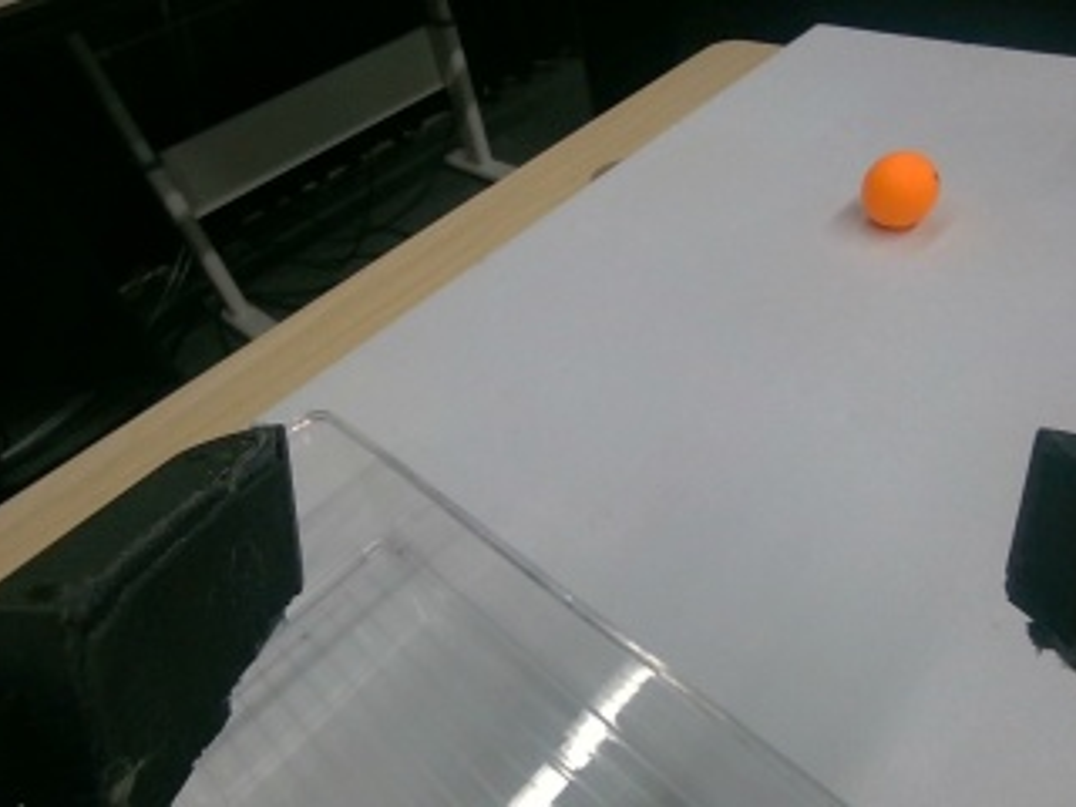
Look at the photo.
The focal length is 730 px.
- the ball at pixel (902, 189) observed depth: 390 mm
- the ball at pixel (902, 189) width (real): 40 mm
